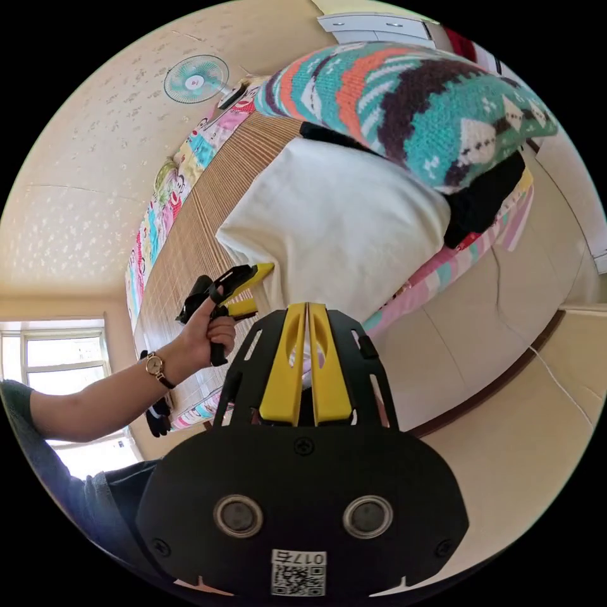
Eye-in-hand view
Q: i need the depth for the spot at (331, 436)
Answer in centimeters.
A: Looking through the camera, the spot at (331, 436) is about 4.7 cm away.
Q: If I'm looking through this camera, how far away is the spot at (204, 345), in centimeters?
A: The camera sees the spot at (204, 345) at a depth of 25.4 cm.
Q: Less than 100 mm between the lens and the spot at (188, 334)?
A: No
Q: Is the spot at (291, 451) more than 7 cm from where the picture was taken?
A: No
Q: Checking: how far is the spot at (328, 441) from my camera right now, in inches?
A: The camera sees the spot at (328, 441) at a depth of 1.8 in.
